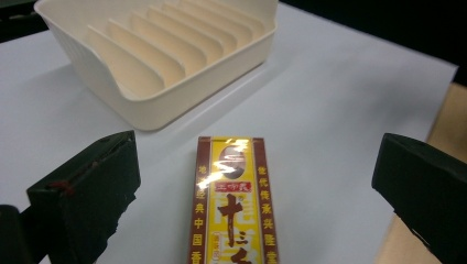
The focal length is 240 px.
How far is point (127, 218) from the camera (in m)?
0.185
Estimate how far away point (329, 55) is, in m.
0.371
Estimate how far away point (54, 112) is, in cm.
25.3
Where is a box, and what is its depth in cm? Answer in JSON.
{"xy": [232, 234], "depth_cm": 15.9}
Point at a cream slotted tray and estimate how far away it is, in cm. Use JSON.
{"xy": [158, 52], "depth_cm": 23.5}
